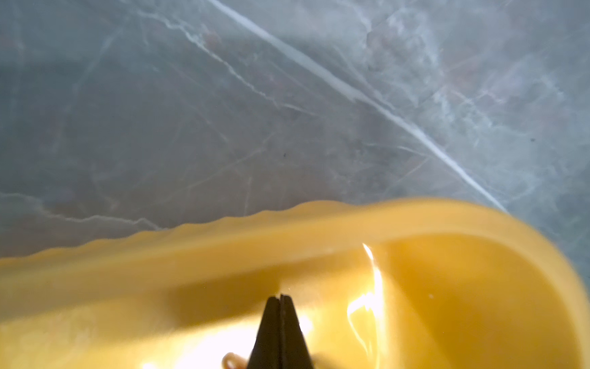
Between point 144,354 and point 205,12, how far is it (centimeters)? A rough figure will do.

14 centimeters.

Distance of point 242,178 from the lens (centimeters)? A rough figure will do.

10 centimeters.

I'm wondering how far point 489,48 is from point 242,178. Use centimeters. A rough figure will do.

14 centimeters.

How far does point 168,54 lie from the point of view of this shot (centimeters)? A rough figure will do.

9 centimeters.

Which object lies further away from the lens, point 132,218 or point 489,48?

Point 489,48.

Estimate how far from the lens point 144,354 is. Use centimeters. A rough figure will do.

10 centimeters.

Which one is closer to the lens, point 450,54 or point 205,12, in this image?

Point 205,12.

